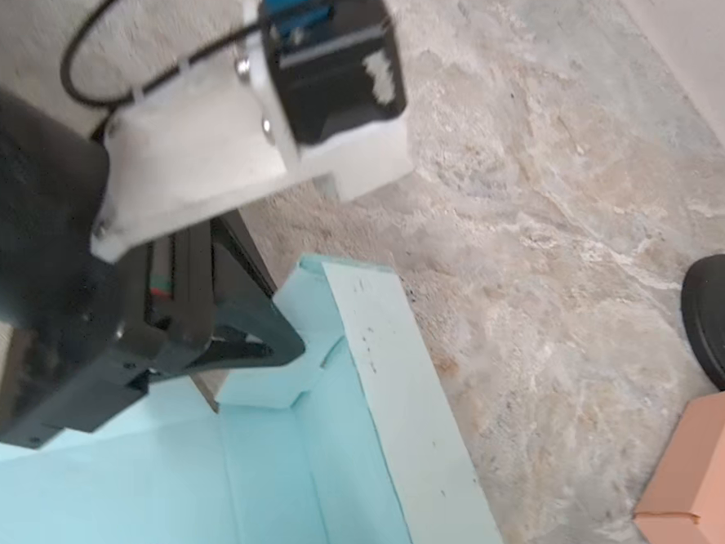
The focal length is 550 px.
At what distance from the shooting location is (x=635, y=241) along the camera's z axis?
436 millimetres

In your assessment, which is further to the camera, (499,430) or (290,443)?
(499,430)

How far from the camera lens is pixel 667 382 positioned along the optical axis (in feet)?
1.321

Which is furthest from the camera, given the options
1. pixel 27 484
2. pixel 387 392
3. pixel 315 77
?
pixel 27 484

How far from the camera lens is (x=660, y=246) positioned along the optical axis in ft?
1.465

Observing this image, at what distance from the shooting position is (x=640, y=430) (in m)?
0.378

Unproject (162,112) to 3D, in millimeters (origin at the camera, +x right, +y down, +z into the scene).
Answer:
(-56, -41, 152)

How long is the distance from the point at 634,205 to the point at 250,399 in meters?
0.346

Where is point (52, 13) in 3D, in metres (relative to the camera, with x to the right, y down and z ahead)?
(-0.173, -0.134, 0.302)

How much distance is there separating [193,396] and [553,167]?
0.307 meters

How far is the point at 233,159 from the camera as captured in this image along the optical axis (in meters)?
0.145

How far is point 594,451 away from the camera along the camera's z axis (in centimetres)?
35.8

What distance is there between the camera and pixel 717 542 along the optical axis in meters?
0.318

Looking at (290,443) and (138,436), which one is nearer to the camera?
(138,436)

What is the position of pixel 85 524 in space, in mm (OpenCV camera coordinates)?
(-119, 101, 234)

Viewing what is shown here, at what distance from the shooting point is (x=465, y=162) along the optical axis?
391 mm

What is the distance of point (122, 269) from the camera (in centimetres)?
14.4

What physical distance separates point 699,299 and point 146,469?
0.400 metres

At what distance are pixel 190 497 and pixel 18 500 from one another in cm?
7.0

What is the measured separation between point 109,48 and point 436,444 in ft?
0.898

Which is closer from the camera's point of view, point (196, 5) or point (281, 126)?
point (281, 126)

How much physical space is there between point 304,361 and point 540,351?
185mm

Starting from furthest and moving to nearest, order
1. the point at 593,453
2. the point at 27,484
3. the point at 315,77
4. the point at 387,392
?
the point at 593,453
the point at 27,484
the point at 387,392
the point at 315,77
